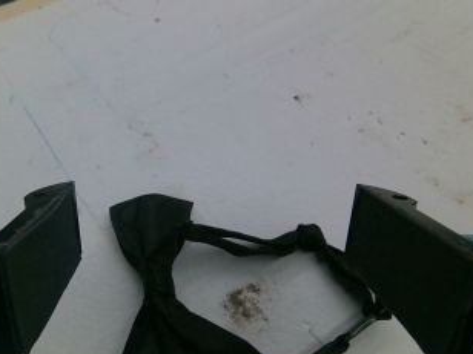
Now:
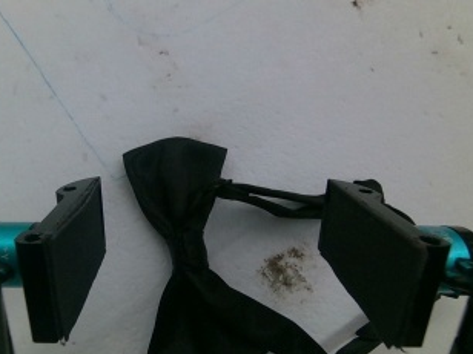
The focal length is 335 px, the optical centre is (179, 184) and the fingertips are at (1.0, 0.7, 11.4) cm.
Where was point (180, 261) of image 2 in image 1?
[149, 288]
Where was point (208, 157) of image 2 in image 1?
[177, 207]
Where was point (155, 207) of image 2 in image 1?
[132, 246]
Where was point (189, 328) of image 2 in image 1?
[155, 350]
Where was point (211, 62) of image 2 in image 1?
[184, 140]
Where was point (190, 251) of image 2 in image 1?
[158, 280]
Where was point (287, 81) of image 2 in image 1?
[245, 153]
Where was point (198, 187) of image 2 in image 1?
[168, 229]
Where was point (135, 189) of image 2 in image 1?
[118, 234]
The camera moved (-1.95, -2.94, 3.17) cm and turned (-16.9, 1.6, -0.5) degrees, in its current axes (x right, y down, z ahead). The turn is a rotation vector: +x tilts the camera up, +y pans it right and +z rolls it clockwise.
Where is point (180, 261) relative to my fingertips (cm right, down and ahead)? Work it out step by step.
Match in image 1: (149, 288)
Lens distortion: small
Corrected for the turn = (149, 288) rotated by (16.9, -1.6, 0.5) degrees = (141, 186)
Disparity in y = 186 - 261 = -75 px
Pixels from centre = 186 - 184 = 2 px
Depth = (focal length × move down - pixels from centre × move ahead) / disparity = (335 × (-2.94) - 2 × 3.17) / (-75) = (-984.9 - 6.34) / (-75) = -991.24 / (-75) = 13.2 cm
Right of the camera = (x - centre x) × depth / focal length = (180 - 179) × 13.2 / 335 = 0.0 cm
Down from the camera = (y - centre y) × depth / focal length = (261 - 184) × 13.2 / 335 = 3.0 cm
From the fingertips = (right, down, depth) - fingertips = (0.0, 3.0, 13.2) - (1.0, 0.7, 11.4) = (-1.0, 2.3, 1.8) cm
If I closed now, would that point be between the fingertips? no
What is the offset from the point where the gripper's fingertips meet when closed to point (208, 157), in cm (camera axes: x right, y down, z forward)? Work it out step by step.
Match in image 1: (177, 207)
Lens distortion: small
Corrected for the turn = (177, 207) rotated by (16.9, -1.6, 0.5) degrees = (168, 107)
Disparity in y = 107 - 157 = -50 px
Pixels from centre = 107 - 184 = -77 px
Depth = (focal length × move down - pixels from centre × move ahead) / disparity = (335 × (-2.94) - (-77) × 3.17) / (-50) = (-984.9 - (-244.09)) / (-50) = -740.81 / (-50) = 14.8 cm
Right of the camera = (x - centre x) × depth / focal length = (208 - 179) × 14.8 / 335 = 1.3 cm
Down from the camera = (y - centre y) × depth / focal length = (157 - 184) × 14.8 / 335 = -1.2 cm
From the fingertips = (right, down, depth) - fingertips = (1.3, -1.2, 14.8) - (1.0, 0.7, 11.4) = (0.3, -1.9, 3.4) cm
If I closed now, would that point be between the fingertips? no
